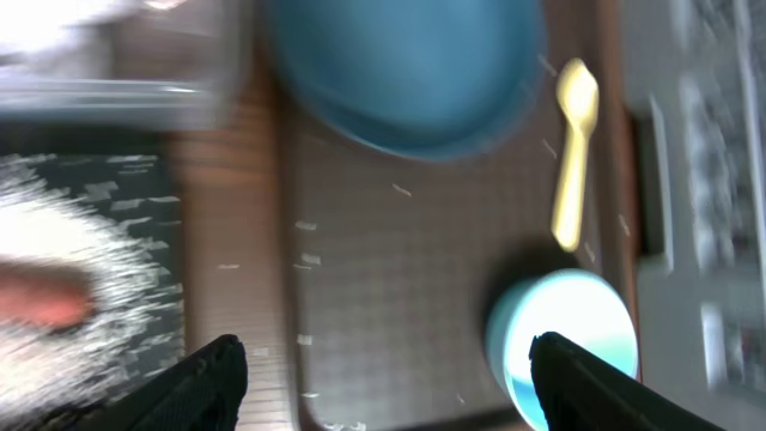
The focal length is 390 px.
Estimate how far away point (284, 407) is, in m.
0.274
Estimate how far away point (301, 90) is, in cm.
25.6
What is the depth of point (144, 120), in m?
0.236
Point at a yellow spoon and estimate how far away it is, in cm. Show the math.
Pixel: (578, 85)
Edge pixels: (571, 250), (578, 59)
Apparent span = √((578 − 571)² + (250 − 59)²) = 191 px
Physical span ≈ 18.1 cm
Distance = focal length × physical span / apparent span = 390 × 18.1 / 191 = 37.0 cm
